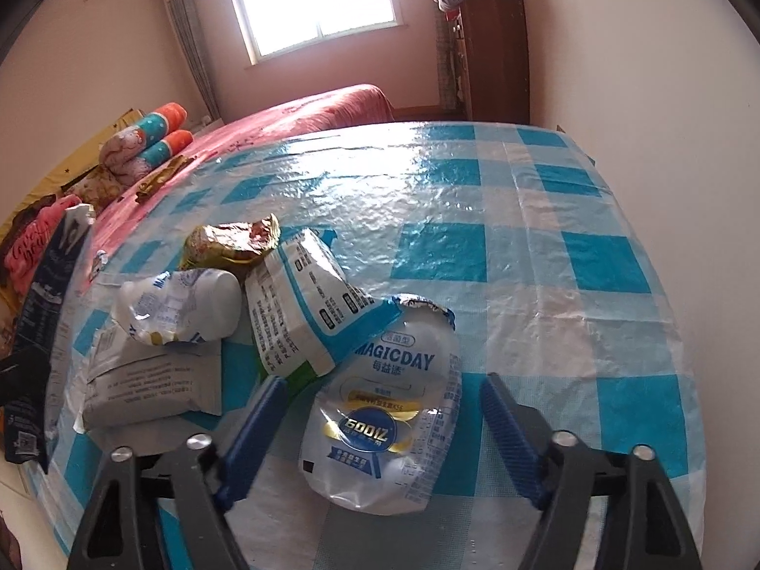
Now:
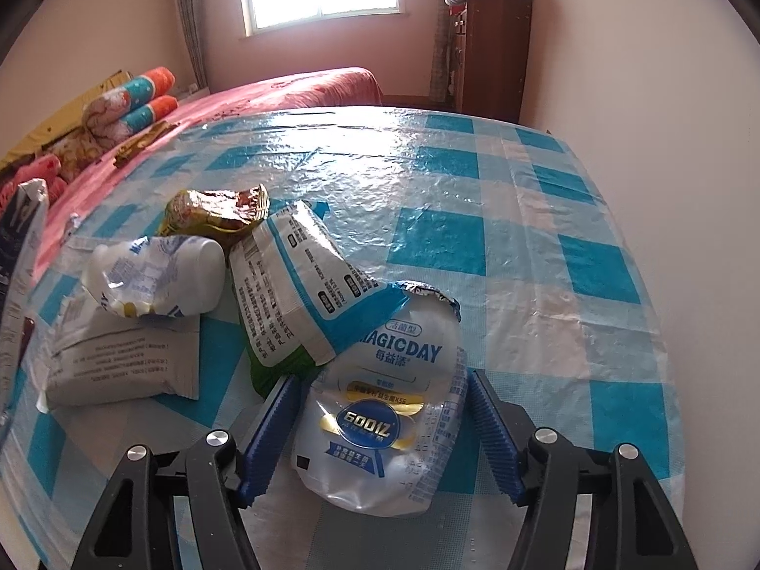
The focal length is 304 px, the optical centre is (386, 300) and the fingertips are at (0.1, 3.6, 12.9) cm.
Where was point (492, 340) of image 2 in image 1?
[492, 345]
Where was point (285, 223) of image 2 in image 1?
[293, 249]
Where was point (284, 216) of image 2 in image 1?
[293, 243]
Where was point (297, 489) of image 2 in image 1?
[305, 491]
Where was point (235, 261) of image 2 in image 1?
[249, 286]
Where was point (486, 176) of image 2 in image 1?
[488, 183]
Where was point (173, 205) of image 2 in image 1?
[190, 241]
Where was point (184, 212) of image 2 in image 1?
[201, 247]
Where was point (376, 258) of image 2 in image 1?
[380, 275]
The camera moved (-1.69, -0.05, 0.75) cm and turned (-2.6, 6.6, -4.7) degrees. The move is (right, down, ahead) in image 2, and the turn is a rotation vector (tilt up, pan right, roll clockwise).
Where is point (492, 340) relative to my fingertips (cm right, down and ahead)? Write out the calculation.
In image 1: (492, 345)
Lens distortion: small
Corrected for the turn = (492, 345) rotated by (2.6, -6.6, 4.7) degrees = (450, 337)
Disparity in x = 450 − 492 = -42 px
Pixels from centre = 450 − 386 = 64 px
Depth = (focal length × move right − pixels from centre × move ahead) / disparity = (304 × (-1.69) − 64 × 0.75) / (-42) = (-513.76 − 48) / (-42) = -561.76 / (-42) = 13.4 cm
Right of the camera ≈ 4.9 cm
Down from the camera ≈ 1.9 cm
Offset = (right, down, depth) − fingertips = (4.9, 1.9, 13.4) − (0.1, 3.6, 12.9) = (4.8, -1.7, 0.5) cm
Between the fingers? maybe
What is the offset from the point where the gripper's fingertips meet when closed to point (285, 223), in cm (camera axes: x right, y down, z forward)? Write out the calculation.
In image 1: (293, 249)
Lens distortion: small
Corrected for the turn = (293, 249) rotated by (2.6, -6.6, 4.7) degrees = (257, 223)
Disparity in x = 257 − 285 = -28 px
Pixels from centre = 257 − 386 = -129 px
Depth = (focal length × move right − pixels from centre × move ahead) / disparity = (304 × (-1.69) − (-129) × 0.75) / (-28) = (-513.76 − (-96.75)) / (-28) = -417.01 / (-28) = 14.9 cm
Right of the camera ≈ -5.3 cm
Down from the camera ≈ -4.0 cm
Offset = (right, down, depth) − fingertips = (-5.3, -4.0, 14.9) − (0.1, 3.6, 12.9) = (-5.4, -7.6, 2.0) cm
Between the fingers? no
